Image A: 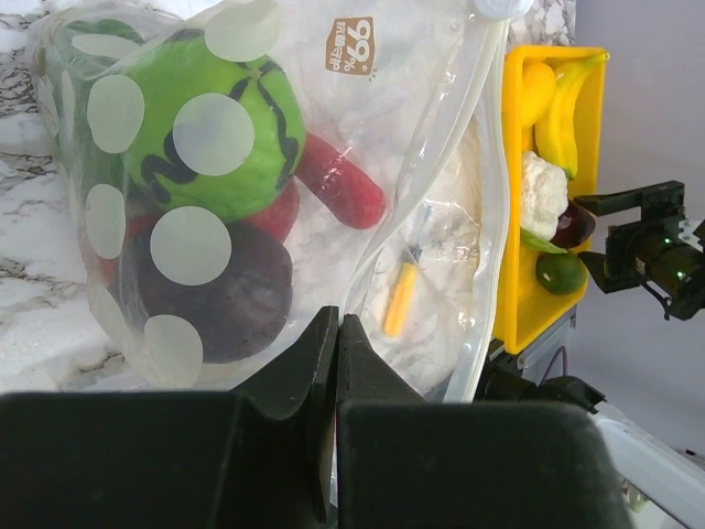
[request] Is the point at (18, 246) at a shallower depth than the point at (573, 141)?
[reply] Yes
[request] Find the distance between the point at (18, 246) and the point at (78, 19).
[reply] 12.9 cm
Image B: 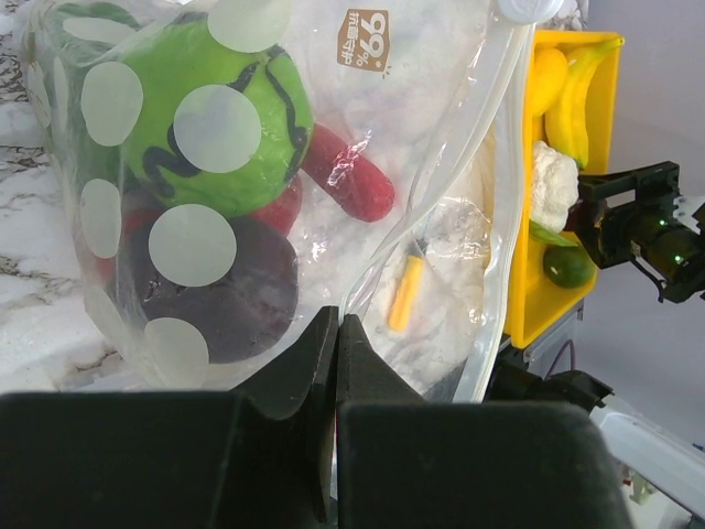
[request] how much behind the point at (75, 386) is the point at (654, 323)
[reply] 47.8 cm
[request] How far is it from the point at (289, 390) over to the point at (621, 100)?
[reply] 76.8 cm
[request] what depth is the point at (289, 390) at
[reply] 8.0 cm
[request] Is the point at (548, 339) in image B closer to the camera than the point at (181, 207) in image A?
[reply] No
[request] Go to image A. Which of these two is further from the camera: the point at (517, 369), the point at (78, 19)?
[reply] The point at (517, 369)
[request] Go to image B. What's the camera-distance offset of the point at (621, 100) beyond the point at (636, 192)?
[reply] 13.8 cm
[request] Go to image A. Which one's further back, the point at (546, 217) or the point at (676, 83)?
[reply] The point at (676, 83)
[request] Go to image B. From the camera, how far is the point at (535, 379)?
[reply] 59.9 cm
